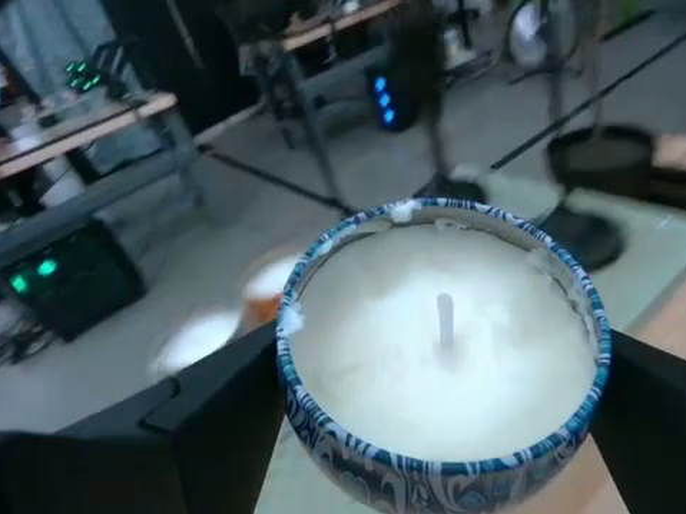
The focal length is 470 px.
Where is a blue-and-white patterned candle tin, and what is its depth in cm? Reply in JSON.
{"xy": [446, 395], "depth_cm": 9.6}
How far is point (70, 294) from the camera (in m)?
2.634
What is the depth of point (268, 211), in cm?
334.5
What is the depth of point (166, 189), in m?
3.691
